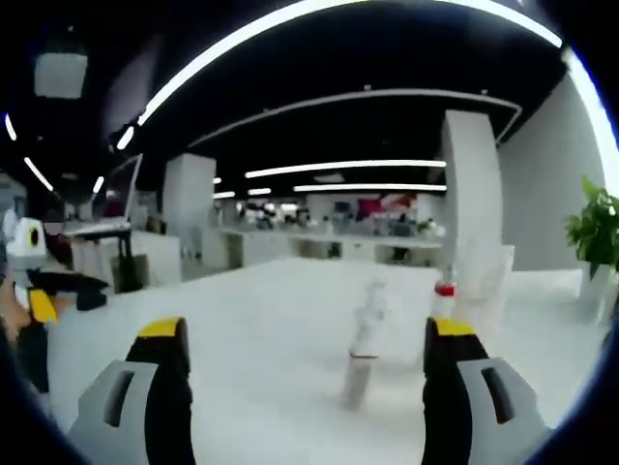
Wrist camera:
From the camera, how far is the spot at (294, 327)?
By my estimate, the spot at (294, 327) is 30.3 centimeters from the camera.
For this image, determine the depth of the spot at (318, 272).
The spot at (318, 272) lies at roughly 62.2 centimeters from the camera.
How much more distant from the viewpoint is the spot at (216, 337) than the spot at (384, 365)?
The spot at (216, 337) sits deeper in the scene than the spot at (384, 365), by 5.3 centimeters.
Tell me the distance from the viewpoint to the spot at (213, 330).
The camera is separated from the spot at (213, 330) by 27.2 centimeters.
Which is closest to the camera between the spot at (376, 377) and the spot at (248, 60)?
In this photo, of the spot at (376, 377) and the spot at (248, 60), the one closer to the camera is the spot at (376, 377).
